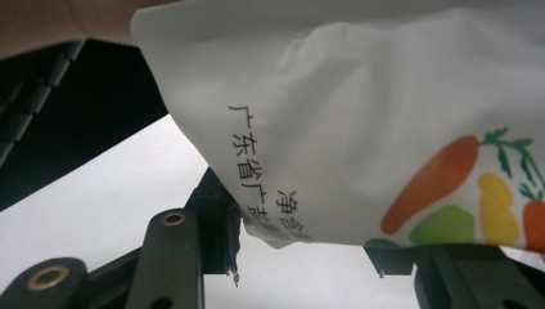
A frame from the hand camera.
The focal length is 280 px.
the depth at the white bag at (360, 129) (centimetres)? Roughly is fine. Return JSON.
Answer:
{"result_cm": 6}
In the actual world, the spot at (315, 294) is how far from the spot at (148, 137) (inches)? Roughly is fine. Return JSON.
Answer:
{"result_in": 15}
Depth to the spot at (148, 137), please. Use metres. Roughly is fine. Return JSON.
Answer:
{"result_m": 0.45}
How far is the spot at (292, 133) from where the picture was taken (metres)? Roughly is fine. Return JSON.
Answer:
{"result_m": 0.06}
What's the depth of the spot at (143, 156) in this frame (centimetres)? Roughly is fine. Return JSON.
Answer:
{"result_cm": 39}
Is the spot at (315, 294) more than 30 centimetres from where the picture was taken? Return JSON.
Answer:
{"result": false}
